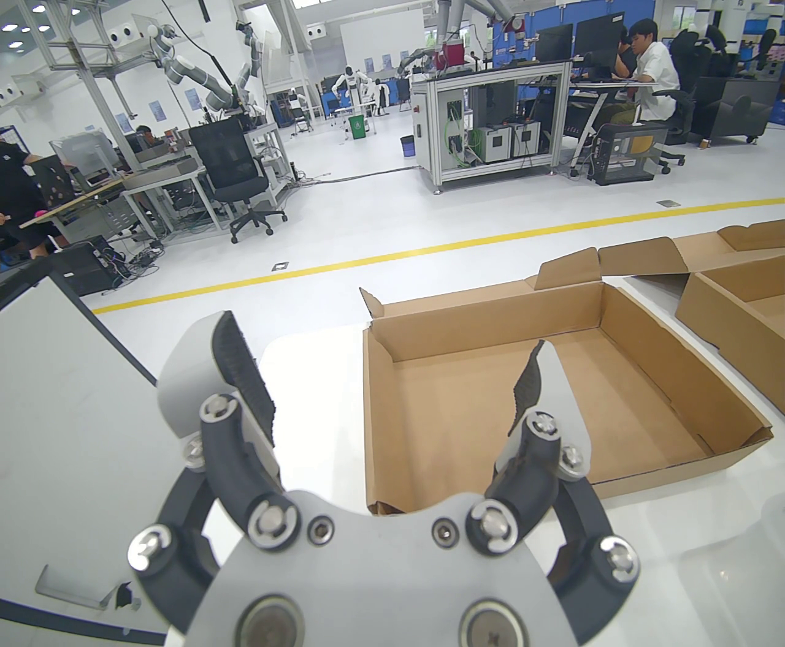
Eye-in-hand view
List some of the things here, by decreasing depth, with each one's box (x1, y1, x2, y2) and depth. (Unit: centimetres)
1. white desk: [333, 102, 377, 140]; 617.5 cm
2. green trash bin: [348, 115, 366, 140]; 566.5 cm
3. whiteboard: [340, 9, 425, 72]; 496.9 cm
4. blue trash bin: [400, 135, 415, 157]; 432.1 cm
5. black office chair: [190, 118, 288, 243]; 285.6 cm
6. black armchair: [653, 89, 695, 175]; 268.1 cm
7. black computer monitor: [535, 23, 573, 62]; 256.7 cm
8. black computer case: [50, 236, 128, 296]; 244.5 cm
9. white desk: [570, 80, 657, 176]; 233.6 cm
10. black computer monitor: [574, 12, 625, 70]; 215.3 cm
11. open cardboard box: [362, 281, 772, 513]; 38.2 cm

